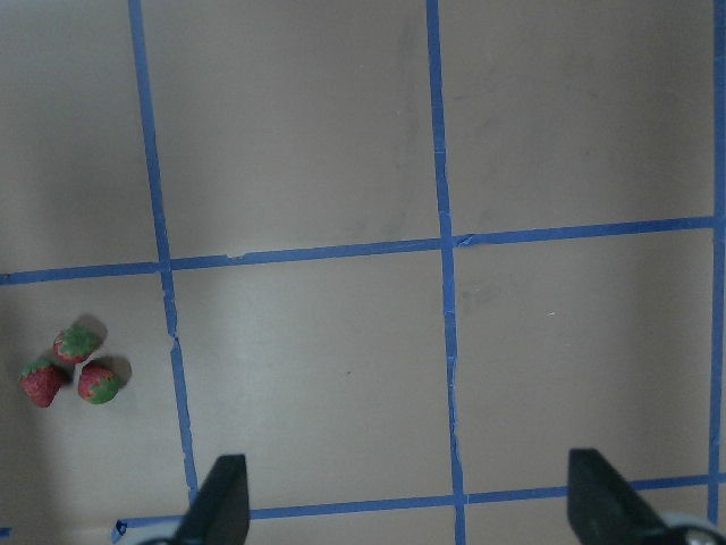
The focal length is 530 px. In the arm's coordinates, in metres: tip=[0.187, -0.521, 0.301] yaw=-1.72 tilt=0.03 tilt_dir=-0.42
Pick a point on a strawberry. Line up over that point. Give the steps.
Strawberry: at (41, 377)
Spot straight below the gripper: (379, 315)
Gap right in the picture ~ -0.287 m
Gap up in the picture ~ -0.042 m
Picture right, in the arm's axes = (cos(yaw), sin(yaw)) = (cos(-1.72), sin(-1.72)) = (-0.149, -0.989)
Picture up, in the arm's axes = (-sin(yaw), cos(yaw)) = (0.989, -0.149)
Move = gap right * picture right + gap up * picture up = -0.287 * (-0.149, -0.989) + (-0.042) * (0.989, -0.149) = (0.001, 0.290) m
Goal = tip + move = (0.187, -0.521) + (0.001, 0.290) = (0.188, -0.231) m
Length of the move = sqrt(0.001**2 + 0.290**2) = 0.290 m
Lined up before moving (within 0.02 m)? 0.290 >= 0.02, so no
